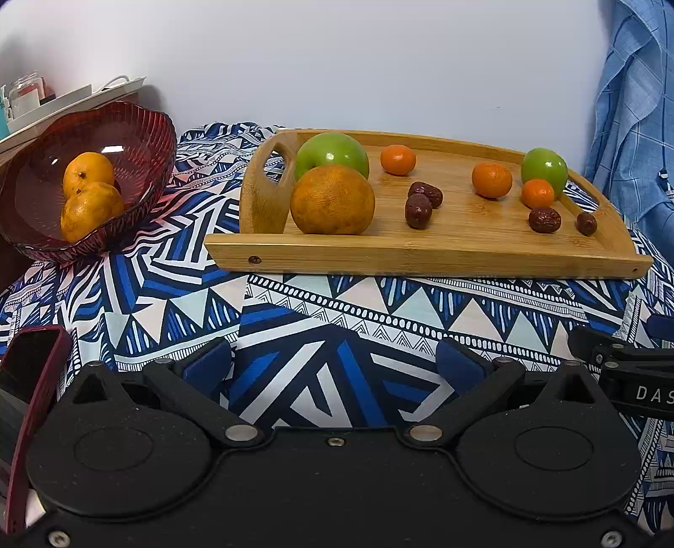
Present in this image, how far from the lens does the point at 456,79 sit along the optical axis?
0.463m

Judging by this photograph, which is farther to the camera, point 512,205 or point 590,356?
point 512,205

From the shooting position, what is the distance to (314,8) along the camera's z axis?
398 millimetres

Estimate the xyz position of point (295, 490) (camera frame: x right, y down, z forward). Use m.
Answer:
(-0.007, 0.039, 0.045)

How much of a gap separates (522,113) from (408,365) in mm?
588

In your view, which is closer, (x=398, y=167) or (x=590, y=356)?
(x=590, y=356)

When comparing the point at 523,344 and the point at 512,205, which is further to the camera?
the point at 512,205

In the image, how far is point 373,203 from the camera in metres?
0.183

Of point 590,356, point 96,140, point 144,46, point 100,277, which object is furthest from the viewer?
point 144,46

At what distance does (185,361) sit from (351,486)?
7.6 cm

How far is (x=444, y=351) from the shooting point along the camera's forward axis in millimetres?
126

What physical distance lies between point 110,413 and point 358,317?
0.438ft

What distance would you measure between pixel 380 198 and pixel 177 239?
17.0 centimetres

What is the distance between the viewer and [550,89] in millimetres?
440

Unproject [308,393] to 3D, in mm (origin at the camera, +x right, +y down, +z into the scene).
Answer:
(-12, 59, 137)

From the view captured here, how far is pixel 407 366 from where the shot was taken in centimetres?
14.7

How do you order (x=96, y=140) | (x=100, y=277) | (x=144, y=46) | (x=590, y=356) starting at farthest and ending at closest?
(x=144, y=46)
(x=96, y=140)
(x=100, y=277)
(x=590, y=356)

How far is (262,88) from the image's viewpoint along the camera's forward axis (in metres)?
0.494

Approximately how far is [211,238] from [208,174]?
0.191m

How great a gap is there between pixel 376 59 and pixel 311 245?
453mm

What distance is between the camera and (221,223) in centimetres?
24.5

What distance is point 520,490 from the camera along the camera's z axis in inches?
1.47

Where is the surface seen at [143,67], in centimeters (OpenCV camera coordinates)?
(-38.2, -39.6, 44.6)
